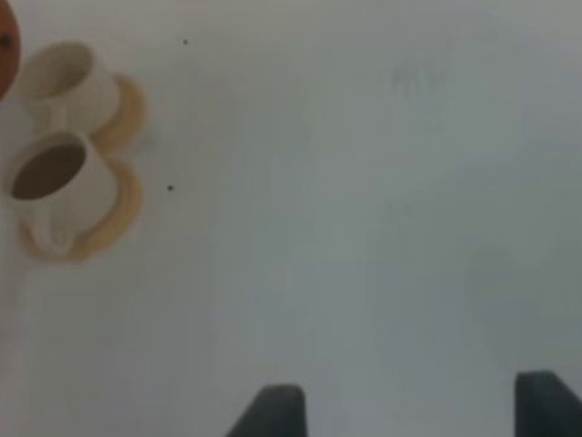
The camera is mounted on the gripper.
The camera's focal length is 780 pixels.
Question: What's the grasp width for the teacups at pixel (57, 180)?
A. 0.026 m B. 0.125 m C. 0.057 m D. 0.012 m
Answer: C. 0.057 m

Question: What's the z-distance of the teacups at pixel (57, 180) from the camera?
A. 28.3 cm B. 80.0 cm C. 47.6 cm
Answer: C. 47.6 cm

